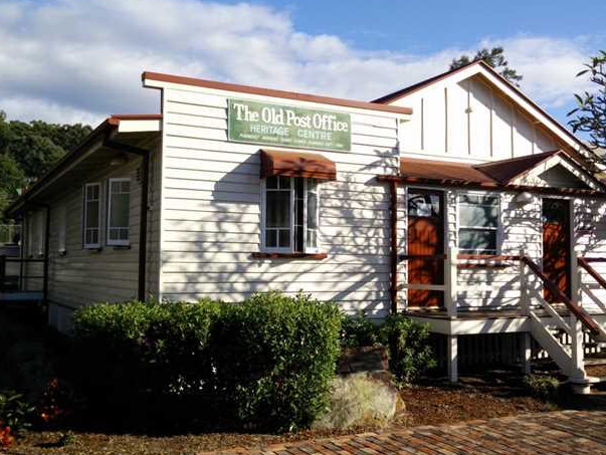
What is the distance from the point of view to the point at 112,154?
11.4 metres

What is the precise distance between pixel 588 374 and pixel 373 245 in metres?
4.35

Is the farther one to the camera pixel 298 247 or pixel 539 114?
pixel 539 114

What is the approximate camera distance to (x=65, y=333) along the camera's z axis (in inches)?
564

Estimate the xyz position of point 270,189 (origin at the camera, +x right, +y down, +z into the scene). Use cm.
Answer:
(-51, -62, 1042)

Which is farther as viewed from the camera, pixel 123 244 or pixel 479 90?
pixel 479 90

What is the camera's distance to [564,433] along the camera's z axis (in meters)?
7.46

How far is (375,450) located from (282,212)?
15.6 feet

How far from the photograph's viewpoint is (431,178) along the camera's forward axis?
11420mm

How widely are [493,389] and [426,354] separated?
1.16m

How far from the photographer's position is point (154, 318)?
7.22 m

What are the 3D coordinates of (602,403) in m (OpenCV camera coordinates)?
(4.36, 2.56, 9.19)

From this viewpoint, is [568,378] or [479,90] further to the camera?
[479,90]

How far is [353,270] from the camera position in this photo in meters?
11.0

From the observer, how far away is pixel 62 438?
22.5 ft

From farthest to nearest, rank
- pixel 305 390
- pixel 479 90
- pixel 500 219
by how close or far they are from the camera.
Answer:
pixel 479 90
pixel 500 219
pixel 305 390

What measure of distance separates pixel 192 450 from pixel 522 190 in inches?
334

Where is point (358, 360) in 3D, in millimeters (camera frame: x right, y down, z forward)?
(694, 1660, 8041)

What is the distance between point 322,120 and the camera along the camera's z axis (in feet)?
35.7

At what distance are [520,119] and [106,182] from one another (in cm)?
975

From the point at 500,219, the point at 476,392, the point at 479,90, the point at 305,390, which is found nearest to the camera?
the point at 305,390

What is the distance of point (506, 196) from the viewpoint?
12462 millimetres

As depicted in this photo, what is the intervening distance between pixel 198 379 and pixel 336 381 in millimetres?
1648
